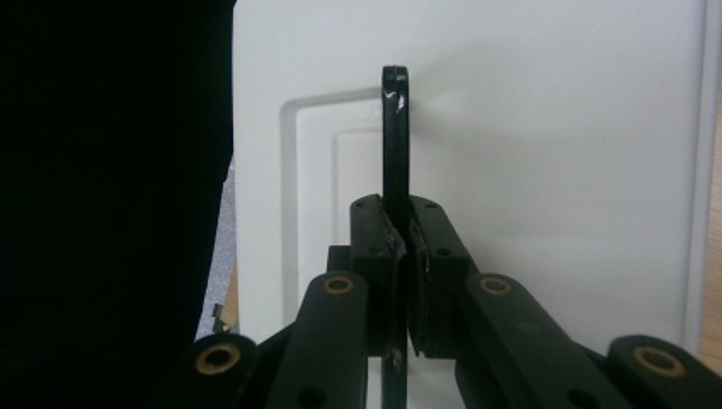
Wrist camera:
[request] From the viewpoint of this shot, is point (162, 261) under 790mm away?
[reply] No.
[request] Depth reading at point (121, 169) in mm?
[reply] 958
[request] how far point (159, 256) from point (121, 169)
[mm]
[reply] 269
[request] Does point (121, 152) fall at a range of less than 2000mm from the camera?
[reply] Yes.
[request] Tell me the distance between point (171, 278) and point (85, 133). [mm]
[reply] 460
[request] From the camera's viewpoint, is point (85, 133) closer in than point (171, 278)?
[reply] Yes.
